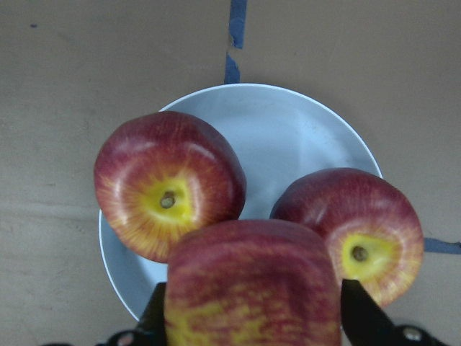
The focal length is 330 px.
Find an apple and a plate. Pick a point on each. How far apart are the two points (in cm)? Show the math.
Apple: at (170, 179), depth ≈ 15.3 cm
Plate: at (284, 136), depth ≈ 21.9 cm
Difference in the image plane ≈ 6.7 cm
Depth difference = 21.9 − 15.3 = 6.6 cm
Distance = √(difference in the image plane² + depth difference²) = √(6.7² + 6.6²) = 9.4 cm
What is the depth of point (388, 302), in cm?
16.5
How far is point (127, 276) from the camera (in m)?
0.220
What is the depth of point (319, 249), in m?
0.126
